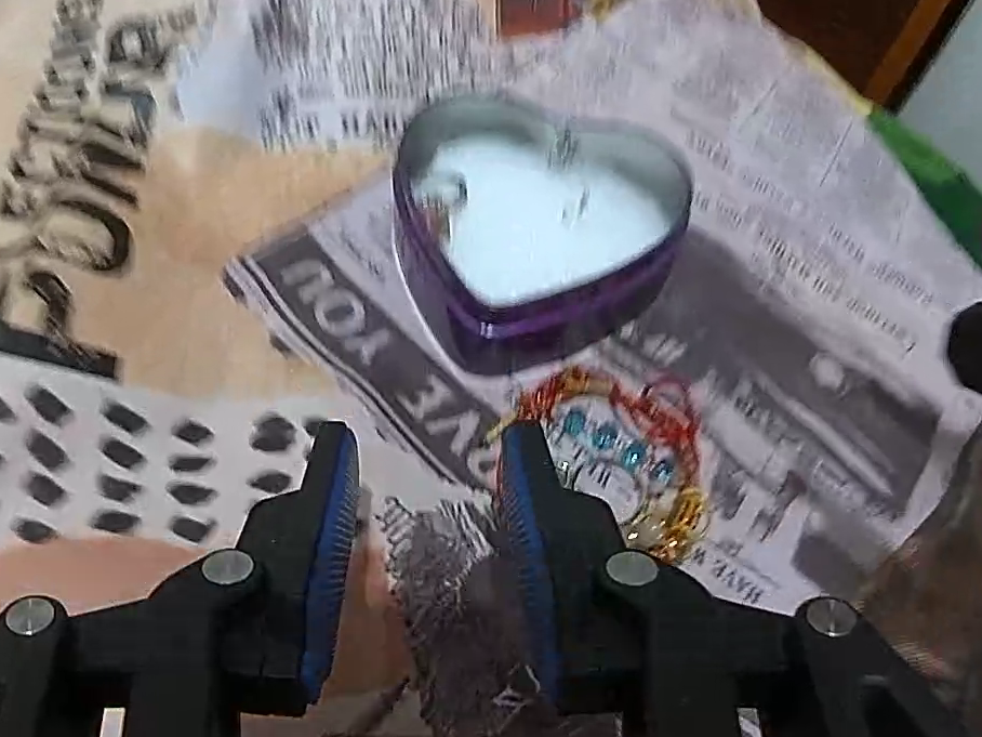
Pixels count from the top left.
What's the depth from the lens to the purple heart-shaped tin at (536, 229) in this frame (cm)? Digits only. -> 21.0
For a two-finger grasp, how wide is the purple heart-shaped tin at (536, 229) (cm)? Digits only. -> 8.8
